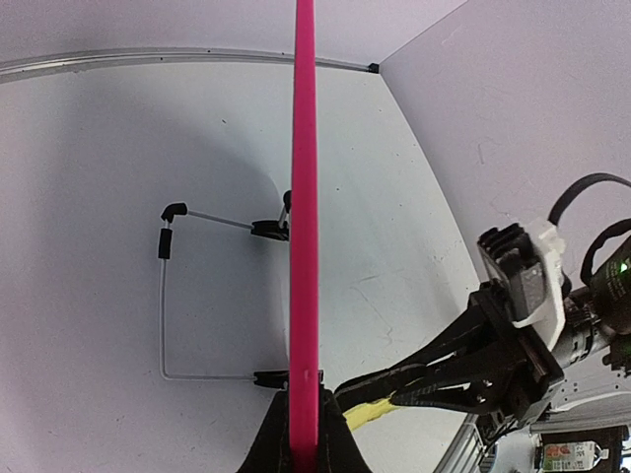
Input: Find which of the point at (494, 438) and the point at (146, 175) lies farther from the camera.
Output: The point at (494, 438)
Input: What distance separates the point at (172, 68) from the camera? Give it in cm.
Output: 36.2cm
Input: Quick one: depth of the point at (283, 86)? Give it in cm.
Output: 47.8cm
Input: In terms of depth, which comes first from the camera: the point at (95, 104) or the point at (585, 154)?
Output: The point at (95, 104)
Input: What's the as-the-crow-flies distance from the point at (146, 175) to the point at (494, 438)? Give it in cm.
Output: 74.3cm
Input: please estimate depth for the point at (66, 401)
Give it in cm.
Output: 19.7cm
